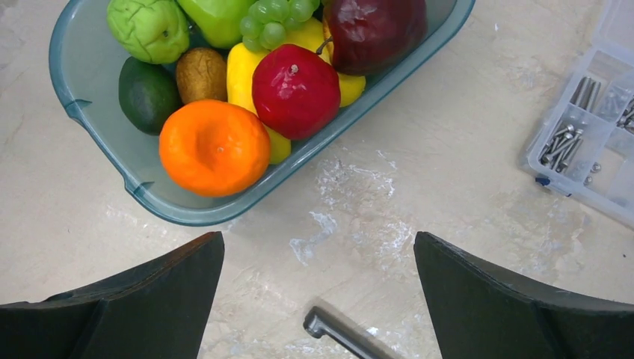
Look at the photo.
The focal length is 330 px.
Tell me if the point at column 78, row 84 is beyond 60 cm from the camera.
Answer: No
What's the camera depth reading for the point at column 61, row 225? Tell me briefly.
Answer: It's roughly 36.9 cm from the lens.
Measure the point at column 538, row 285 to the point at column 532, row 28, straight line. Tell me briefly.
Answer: About 36.4 cm, straight-line.
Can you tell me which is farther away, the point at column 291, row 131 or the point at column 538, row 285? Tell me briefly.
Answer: The point at column 291, row 131, I'd say.
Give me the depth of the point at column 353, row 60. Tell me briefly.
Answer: Around 25.1 cm.
